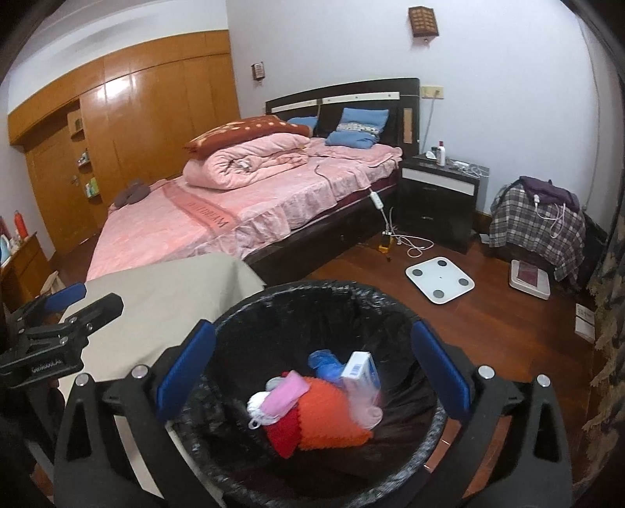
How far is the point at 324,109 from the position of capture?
6.044ft

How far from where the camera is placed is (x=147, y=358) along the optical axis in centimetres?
29.9

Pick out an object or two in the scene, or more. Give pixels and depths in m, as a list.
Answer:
- dark nightstand (442,199): 1.160 m
- white scale (439,279): 1.049 m
- small box (361,372): 0.314 m
- blue bag (324,361): 0.397 m
- black-lined trash bin (313,287): 0.371 m
- orange cloth (328,414): 0.286 m

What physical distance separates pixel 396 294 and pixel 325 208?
539mm

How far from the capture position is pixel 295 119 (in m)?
2.052

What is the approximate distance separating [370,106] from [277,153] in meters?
0.855

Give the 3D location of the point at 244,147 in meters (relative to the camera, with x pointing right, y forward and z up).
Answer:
(-0.366, 1.134, 0.573)

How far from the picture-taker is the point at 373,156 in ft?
4.526

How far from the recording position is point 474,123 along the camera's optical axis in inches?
41.93

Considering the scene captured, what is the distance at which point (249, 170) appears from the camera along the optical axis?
1186 mm

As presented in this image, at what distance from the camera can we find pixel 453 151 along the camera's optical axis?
49.86 inches

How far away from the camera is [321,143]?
1.753 meters

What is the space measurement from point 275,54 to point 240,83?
96.0 cm

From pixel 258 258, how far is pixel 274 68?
2.405 meters

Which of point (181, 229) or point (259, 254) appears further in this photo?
point (259, 254)

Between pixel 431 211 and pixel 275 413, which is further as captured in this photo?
pixel 431 211

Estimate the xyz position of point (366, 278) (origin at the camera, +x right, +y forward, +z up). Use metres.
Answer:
(0.260, 1.160, -0.111)

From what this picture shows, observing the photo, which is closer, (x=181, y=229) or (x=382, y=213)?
(x=181, y=229)
